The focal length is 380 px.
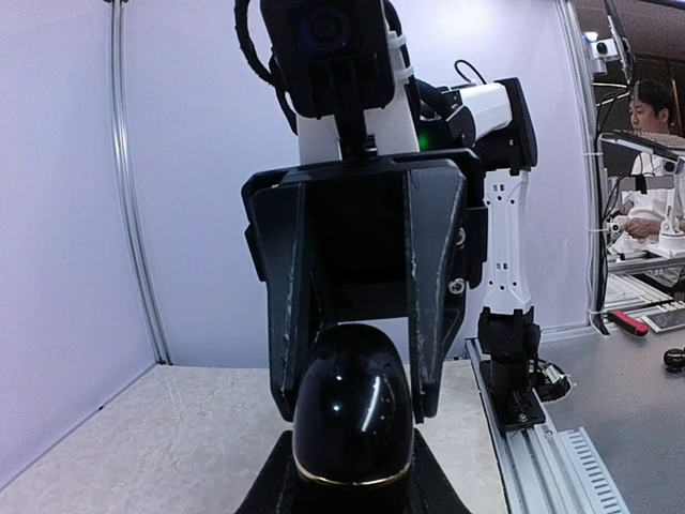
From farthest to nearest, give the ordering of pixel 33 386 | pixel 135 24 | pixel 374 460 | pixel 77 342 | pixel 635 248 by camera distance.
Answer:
pixel 635 248 > pixel 135 24 > pixel 77 342 > pixel 33 386 > pixel 374 460

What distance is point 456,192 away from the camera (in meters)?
0.117

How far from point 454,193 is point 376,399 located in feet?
0.244

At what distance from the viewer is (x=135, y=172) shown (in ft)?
2.632

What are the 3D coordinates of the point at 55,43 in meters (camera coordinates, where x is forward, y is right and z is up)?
(0.543, -0.612, 0.454)

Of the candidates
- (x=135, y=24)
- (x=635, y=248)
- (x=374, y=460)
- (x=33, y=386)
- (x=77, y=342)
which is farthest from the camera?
(x=635, y=248)

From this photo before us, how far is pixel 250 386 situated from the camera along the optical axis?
2.244ft

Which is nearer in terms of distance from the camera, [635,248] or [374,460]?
[374,460]

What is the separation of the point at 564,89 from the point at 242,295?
81.2 centimetres

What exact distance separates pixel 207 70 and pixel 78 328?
61.1 centimetres

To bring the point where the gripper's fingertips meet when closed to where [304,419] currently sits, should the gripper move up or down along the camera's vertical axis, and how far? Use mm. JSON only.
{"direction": "up", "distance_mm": 19}

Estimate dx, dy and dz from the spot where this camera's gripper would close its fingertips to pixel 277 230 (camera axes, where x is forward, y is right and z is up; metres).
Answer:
(0.028, -0.023, 0.059)

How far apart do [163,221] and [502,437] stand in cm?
80.8

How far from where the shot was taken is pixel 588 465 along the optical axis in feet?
1.107

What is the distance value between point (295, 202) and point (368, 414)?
8.2 cm

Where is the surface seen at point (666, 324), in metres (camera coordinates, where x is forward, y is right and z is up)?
(0.583, 0.679, -0.142)

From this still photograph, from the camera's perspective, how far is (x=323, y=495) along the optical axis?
0.062 meters

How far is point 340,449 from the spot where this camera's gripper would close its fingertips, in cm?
3.5

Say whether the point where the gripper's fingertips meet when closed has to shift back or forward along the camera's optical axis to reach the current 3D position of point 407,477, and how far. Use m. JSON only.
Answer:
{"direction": "back", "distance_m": 0.029}

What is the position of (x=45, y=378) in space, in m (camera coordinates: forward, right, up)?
(0.522, -0.553, -0.224)

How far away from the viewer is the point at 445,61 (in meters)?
0.646

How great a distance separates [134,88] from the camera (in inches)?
29.81

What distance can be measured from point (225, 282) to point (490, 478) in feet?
2.165

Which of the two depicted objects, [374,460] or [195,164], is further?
[195,164]

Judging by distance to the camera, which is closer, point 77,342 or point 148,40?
point 77,342

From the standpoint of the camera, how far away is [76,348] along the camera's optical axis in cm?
61.5

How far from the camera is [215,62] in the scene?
0.717m
